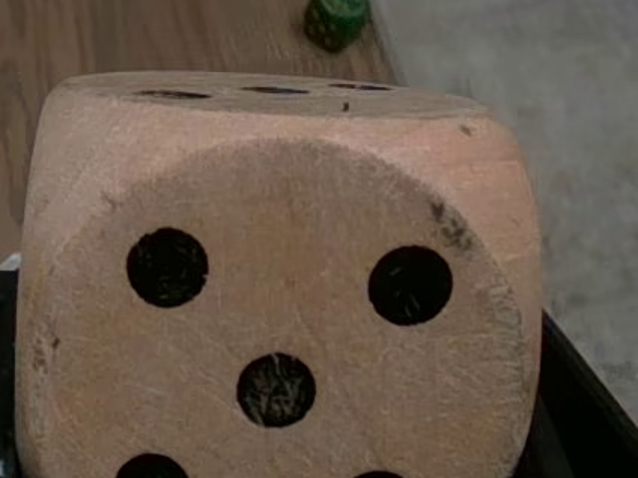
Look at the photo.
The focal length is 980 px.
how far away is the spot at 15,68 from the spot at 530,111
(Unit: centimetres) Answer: Close to 49 cm.
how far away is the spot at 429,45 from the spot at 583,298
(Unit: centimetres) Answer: Close to 29 cm.
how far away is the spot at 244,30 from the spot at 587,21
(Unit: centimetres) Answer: Close to 36 cm.
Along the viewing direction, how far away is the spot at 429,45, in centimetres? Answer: It's roughly 103 cm from the lens.
